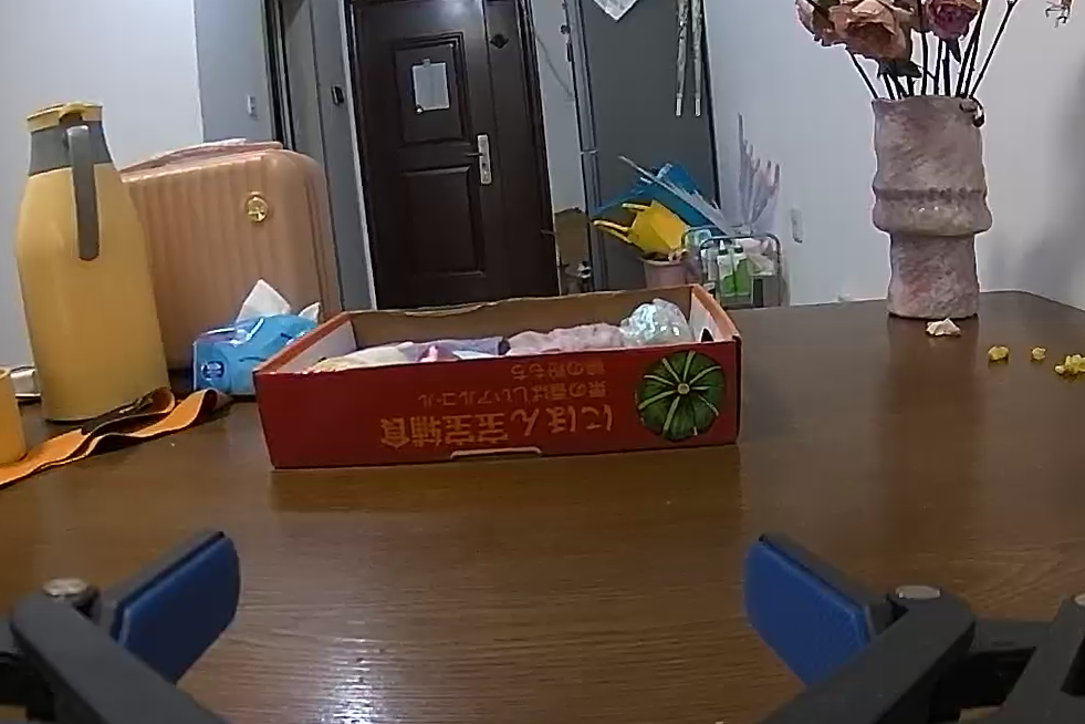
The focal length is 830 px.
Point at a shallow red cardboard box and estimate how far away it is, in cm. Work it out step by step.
Pixel: (493, 416)
Edge pixels: (256, 395), (741, 363)
Apparent span = sqrt((741 - 256)**2 + (395 - 363)**2) = 486 px
Real span ~ 32.6 cm
Distance = focal length * real span / apparent span = 830 * 32.6 / 486 = 55.7 cm
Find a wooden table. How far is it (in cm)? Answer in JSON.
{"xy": [936, 488], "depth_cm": 41.8}
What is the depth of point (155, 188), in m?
0.848
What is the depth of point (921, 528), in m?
0.376
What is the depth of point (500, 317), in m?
0.754
